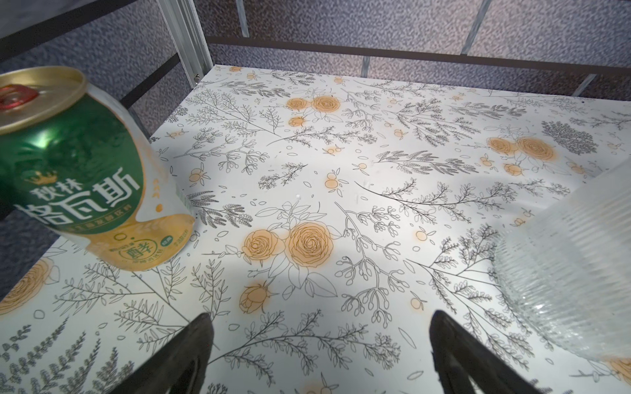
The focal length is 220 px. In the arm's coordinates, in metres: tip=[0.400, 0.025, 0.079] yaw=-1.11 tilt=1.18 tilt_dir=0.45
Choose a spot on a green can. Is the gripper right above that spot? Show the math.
Green can: pixel (85, 170)
Where the gripper would land: (317, 347)
Gap right in the picture ~ -0.107 m
Gap up in the picture ~ 0.051 m
Picture right, in the arm's axes = (cos(yaw), sin(yaw)) = (cos(-1.11), sin(-1.11)) = (0.445, -0.896)
Picture up, in the arm's axes = (-sin(yaw), cos(yaw)) = (0.896, 0.445)
Move = gap right * picture right + gap up * picture up = -0.107 * (0.445, -0.896) + 0.051 * (0.896, 0.445) = (-0.002, 0.119) m
New position = tip + move = (0.400, 0.025) + (-0.002, 0.119) = (0.398, 0.144) m
Length of the move = sqrt((-0.002)**2 + 0.119**2) = 0.119 m
Lined up (within 0.02 m)? 0.119 >= 0.02, so no
